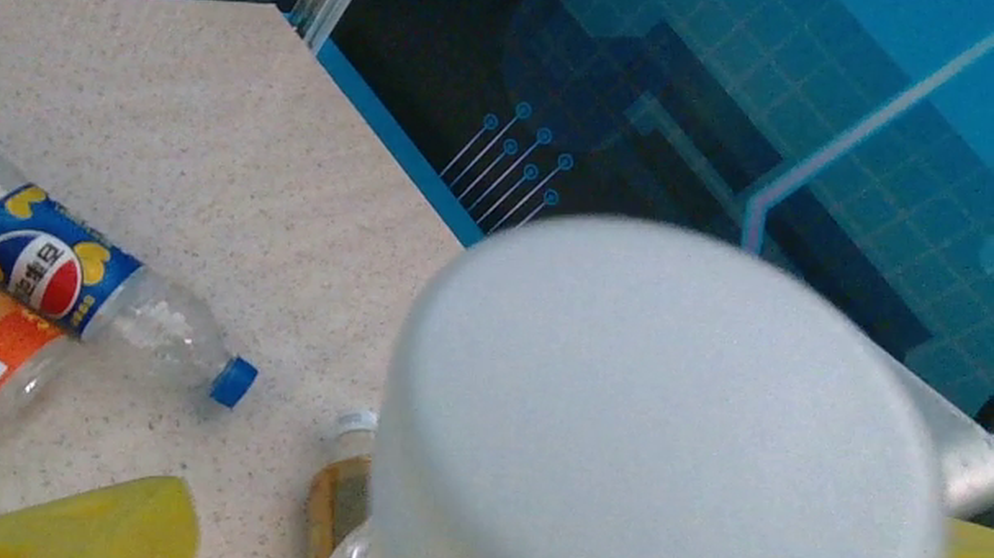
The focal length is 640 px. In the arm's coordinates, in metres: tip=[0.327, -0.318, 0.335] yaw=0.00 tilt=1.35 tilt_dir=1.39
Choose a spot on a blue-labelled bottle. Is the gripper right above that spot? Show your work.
Blue-labelled bottle: pixel (61, 272)
Going straight down, the gripper lands: below the picture
Gap right in the picture ≈ -0.092 m
Gap up in the picture ≈ 0.213 m
Picture right, in the arm's axes = (cos(yaw), sin(yaw)) = (cos(0.00), sin(0.00)) = (1.000, 0.000)
Picture up, in the arm's axes = (-sin(yaw), cos(yaw)) = (0.000, 1.000)
Move = gap right · picture right + gap up · picture up = -0.092 · (1.000, 0.000) + 0.213 · (0.000, 1.000) = (-0.092, 0.213) m
Target = tip + move = (0.327, -0.318) + (-0.092, 0.213) = (0.235, -0.105) m
Distance to move = √((-0.092)² + 0.213²) = 0.232 m
Lined up (within 0.02 m)? 0.232 ≥ 0.02, so no
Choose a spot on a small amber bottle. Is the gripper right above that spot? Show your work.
Small amber bottle: pixel (339, 493)
Going straight down, the gripper lands: below the picture
Gap right in the picture ≈ 0.101 m
Gap up in the picture ≈ 0.148 m
Picture right, in the arm's axes = (cos(yaw), sin(yaw)) = (cos(0.00), sin(0.00)) = (1.000, 0.000)
Picture up, in the arm's axes = (-sin(yaw), cos(yaw)) = (0.000, 1.000)
Move = gap right · picture right + gap up · picture up = 0.101 · (1.000, 0.000) + 0.148 · (0.000, 1.000) = (0.101, 0.148) m
Target = tip + move = (0.327, -0.318) + (0.101, 0.148) = (0.428, -0.170) m
Distance to move = √(0.101² + 0.148²) = 0.179 m
Lined up (within 0.02 m)? 0.179 ≥ 0.02, so no
